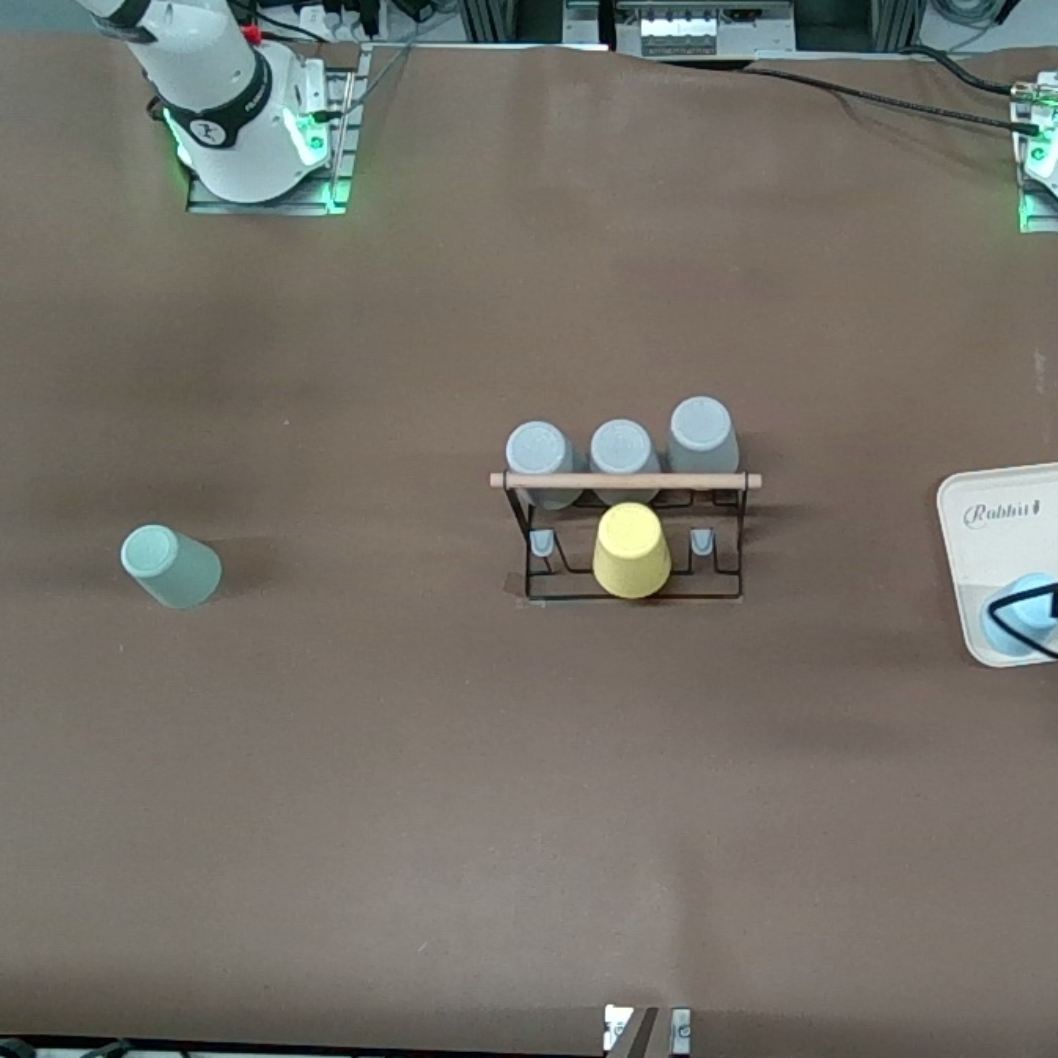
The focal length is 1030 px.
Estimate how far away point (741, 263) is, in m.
1.231
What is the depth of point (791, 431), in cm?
117.0
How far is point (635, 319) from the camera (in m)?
1.219
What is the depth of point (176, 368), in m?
1.201
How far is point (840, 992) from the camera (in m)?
0.979
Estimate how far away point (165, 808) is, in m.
1.032
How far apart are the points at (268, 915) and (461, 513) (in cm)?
45.3
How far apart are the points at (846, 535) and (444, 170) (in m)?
0.682
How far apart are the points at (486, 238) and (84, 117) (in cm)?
55.8
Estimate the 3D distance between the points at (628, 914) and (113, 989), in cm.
49.5
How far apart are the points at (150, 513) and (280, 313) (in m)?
0.281
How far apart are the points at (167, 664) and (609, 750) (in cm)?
47.7
